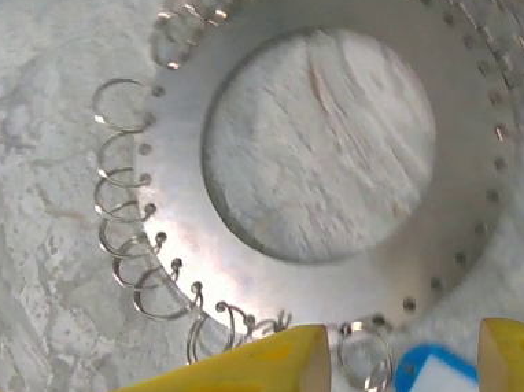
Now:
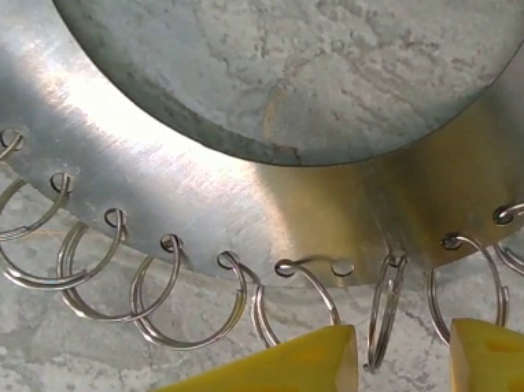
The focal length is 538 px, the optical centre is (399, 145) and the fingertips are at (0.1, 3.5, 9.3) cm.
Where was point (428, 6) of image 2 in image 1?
[356, 203]
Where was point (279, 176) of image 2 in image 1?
[249, 252]
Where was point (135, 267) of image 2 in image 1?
[151, 268]
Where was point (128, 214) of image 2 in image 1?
[167, 238]
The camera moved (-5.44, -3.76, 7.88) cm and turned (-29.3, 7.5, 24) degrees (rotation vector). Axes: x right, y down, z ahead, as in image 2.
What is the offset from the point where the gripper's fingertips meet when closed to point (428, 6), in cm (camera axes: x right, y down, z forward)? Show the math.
Same point in image 1: (356, 203)
Lens distortion: small
With the camera's turn undone = (356, 203) rotated by (29.3, -7.5, -24) degrees = (248, -47)
Disparity in x = 248 - 428 = -180 px
Pixels from centre = 248 - 399 = -151 px
Depth = (focal length * move right - pixels from centre * move ahead) / disparity = (538 * (-5.44) - (-151) * 7.88) / (-180) = (-2926.72 - (-1189.88)) / (-180) = -1736.84 / (-180) = 9.6 cm
Right of the camera = (x - centre x) * depth / focal length = (428 - 399) * 9.6 / 538 = 0.5 cm
Down from the camera = (y - centre y) * depth / focal length = (6 - 145) * 9.6 / 538 = -2.5 cm
From the fingertips = (right, down, depth) - fingertips = (0.5, -2.5, 9.6) - (0.1, 3.5, 9.3) = (0.4, -6.0, 0.3) cm
Is that point where the fingertips would close? no
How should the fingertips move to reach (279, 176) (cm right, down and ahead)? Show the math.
Same point in image 1: (249, 252)
Lens distortion: small
With the camera's turn undone = (249, 252) rotated by (29.3, -7.5, -24) degrees = (171, 48)
Disparity in y = 48 - 176 = -128 px
Pixels from centre = 48 - 145 = -97 px
Depth = (focal length * move down - pixels from centre * move ahead) / disparity = (538 * (-3.76) - (-97) * 7.88) / (-128) = (-2022.88 - (-764.36)) / (-128) = -1258.52 / (-128) = 9.8 cm
Right of the camera = (x - centre x) * depth / focal length = (279 - 399) * 9.8 / 538 = -2.2 cm
Down from the camera = (y - centre y) * depth / focal length = (176 - 145) * 9.8 / 538 = 0.6 cm
From the fingertips = (right, down, depth) - fingertips = (-2.2, 0.6, 9.8) - (0.1, 3.5, 9.3) = (-2.3, -2.9, 0.5) cm
Is that point where the fingertips would close? no
